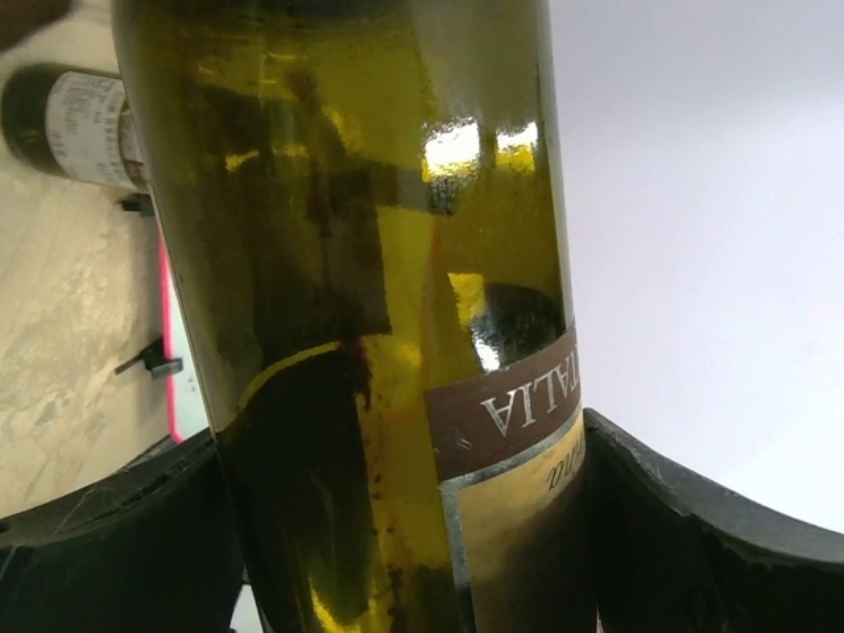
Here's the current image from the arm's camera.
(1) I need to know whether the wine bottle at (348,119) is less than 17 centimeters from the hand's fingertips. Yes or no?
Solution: Yes
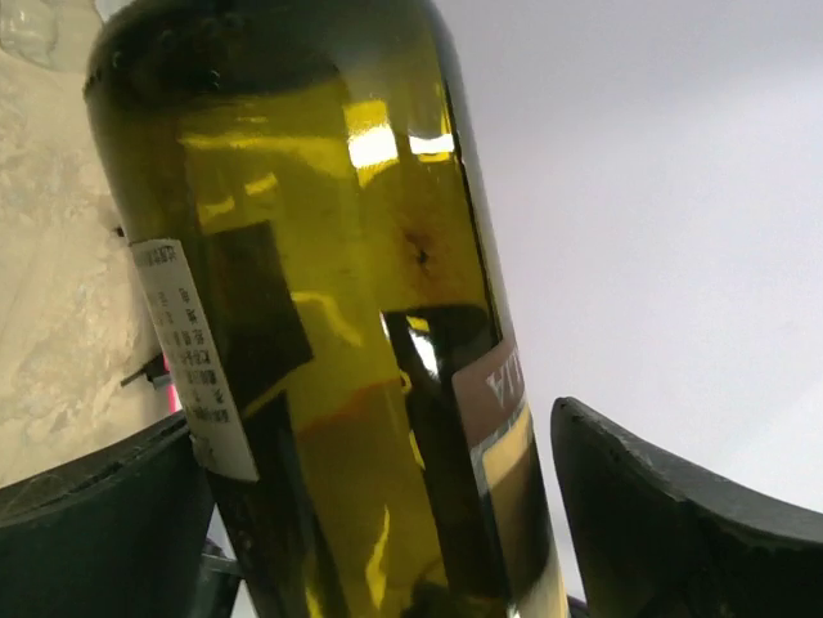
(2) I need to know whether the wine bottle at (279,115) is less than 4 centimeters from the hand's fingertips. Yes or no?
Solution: No
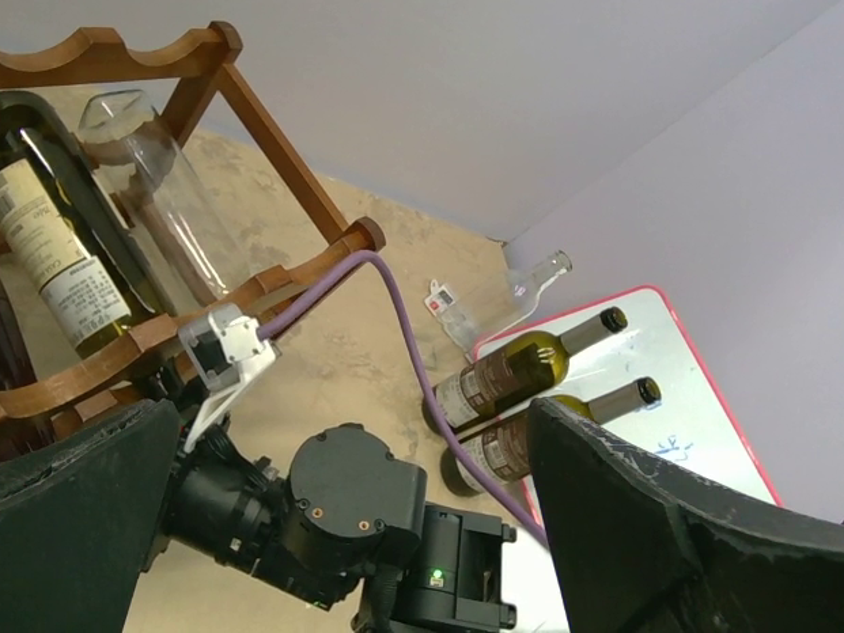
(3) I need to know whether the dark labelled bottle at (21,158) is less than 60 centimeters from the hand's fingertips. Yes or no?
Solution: Yes
